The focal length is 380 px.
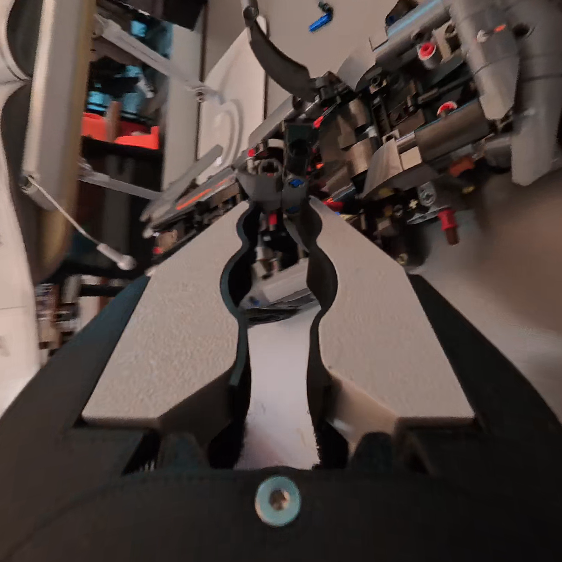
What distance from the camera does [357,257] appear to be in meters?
0.100

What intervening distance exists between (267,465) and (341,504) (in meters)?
0.288

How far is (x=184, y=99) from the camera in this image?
555mm

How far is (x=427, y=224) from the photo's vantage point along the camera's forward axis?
191 mm

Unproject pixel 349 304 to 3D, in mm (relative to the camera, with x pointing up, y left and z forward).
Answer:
(-5, -16, 86)

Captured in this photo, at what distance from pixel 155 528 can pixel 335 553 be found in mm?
22

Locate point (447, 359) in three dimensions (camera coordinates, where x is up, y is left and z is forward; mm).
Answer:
(-14, -32, 75)

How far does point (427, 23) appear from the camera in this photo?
0.469 ft

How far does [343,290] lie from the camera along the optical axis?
9.0 cm

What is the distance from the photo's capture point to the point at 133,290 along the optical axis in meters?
0.090

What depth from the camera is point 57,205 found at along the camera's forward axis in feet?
0.851

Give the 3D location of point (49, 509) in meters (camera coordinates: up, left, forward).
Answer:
(-0.031, 0.032, 0.056)

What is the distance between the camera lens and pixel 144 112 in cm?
397.3

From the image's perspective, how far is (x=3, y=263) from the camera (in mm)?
272
